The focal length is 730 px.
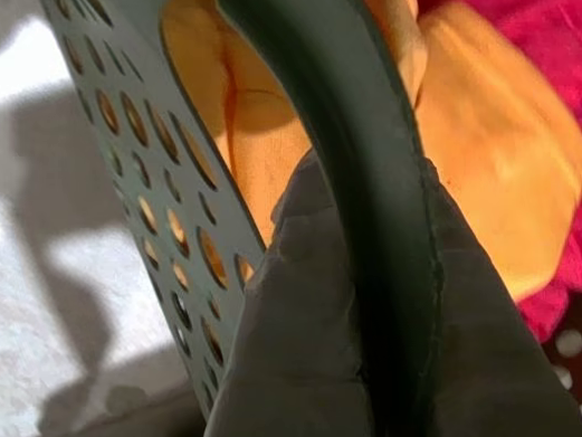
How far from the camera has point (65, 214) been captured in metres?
0.448

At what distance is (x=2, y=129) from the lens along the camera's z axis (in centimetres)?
42.1

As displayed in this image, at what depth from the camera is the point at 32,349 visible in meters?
0.467

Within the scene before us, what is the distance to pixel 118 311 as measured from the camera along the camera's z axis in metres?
0.477

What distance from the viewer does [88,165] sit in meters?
0.444

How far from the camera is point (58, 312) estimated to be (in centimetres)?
46.5

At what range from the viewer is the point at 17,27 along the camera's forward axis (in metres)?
0.407
